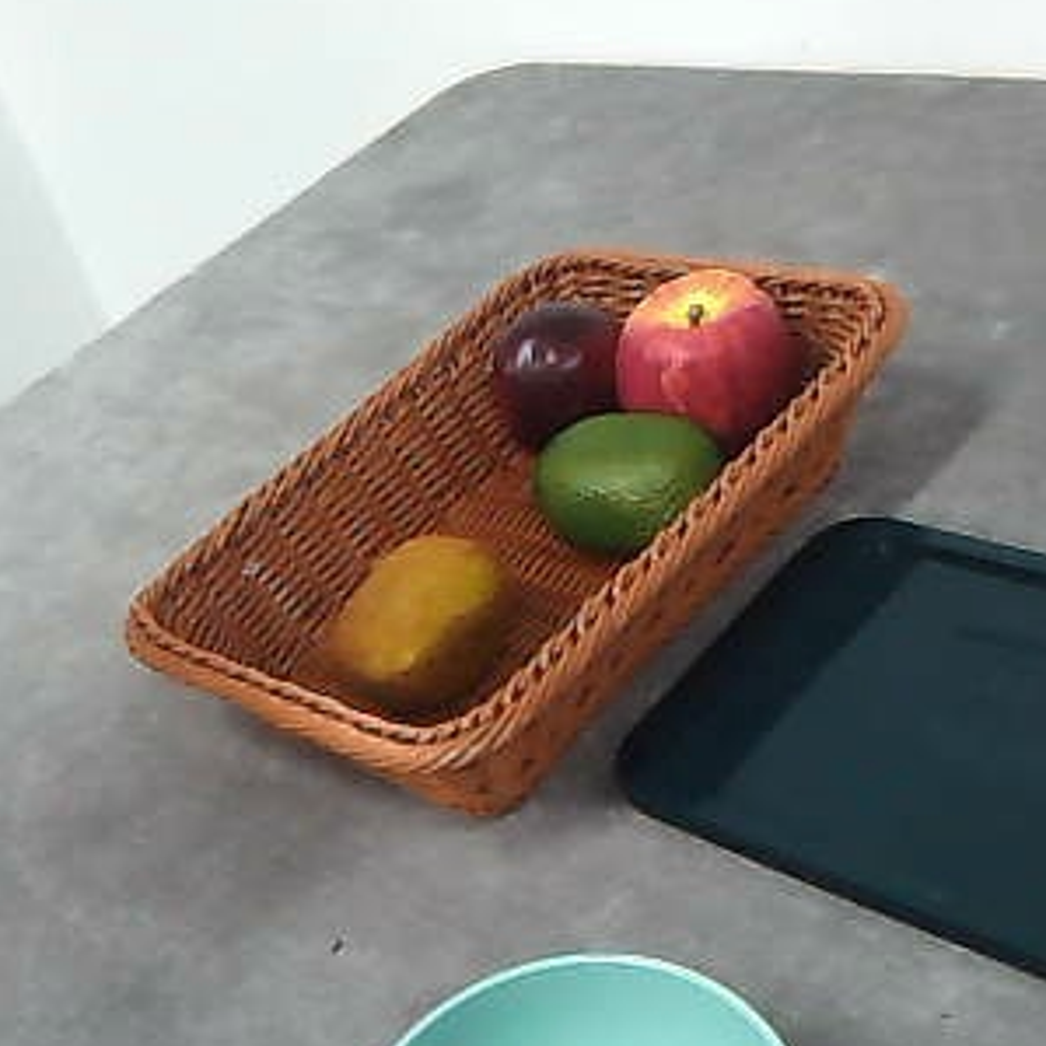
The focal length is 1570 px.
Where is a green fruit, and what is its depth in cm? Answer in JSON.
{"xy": [627, 477], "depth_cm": 58.5}
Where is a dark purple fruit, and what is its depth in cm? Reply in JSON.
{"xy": [561, 369], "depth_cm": 63.9}
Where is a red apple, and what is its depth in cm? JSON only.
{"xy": [708, 348], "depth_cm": 59.9}
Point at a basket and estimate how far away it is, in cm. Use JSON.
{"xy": [306, 585], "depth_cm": 64.9}
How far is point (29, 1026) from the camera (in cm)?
54.9
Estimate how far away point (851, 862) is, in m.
0.491
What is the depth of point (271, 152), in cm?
129.0
